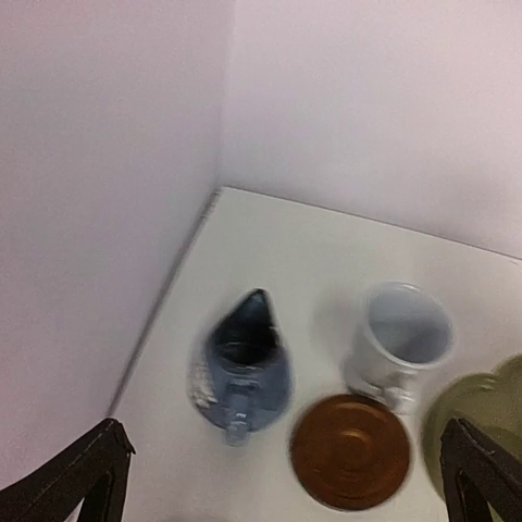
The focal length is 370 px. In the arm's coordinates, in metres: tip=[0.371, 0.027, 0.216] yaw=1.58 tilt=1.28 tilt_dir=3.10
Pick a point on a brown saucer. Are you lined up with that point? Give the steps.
Brown saucer: at (349, 445)
Where the gripper would land if it went straight down: below the image
Error right in the image ≈ 0.090 m
Error up in the image ≈ 0.070 m
Image right, in the arm's axes = (cos(yaw), sin(yaw)) = (cos(1.58), sin(1.58)) = (-0.009, 1.000)
Image up, in the arm's axes = (-sin(yaw), cos(yaw)) = (-1.000, -0.009)
Move = error right × image right + error up × image up = 0.090 × (-0.009, 1.000) + 0.070 × (-1.000, -0.009) = (-0.071, 0.089) m
New position = tip + move = (0.371, 0.027) + (-0.071, 0.089) = (0.300, 0.116) m
Distance to move = √((-0.071)² + 0.089²) = 0.114 m
Lined up (within 0.02 m)? 0.114 ≥ 0.02, so no
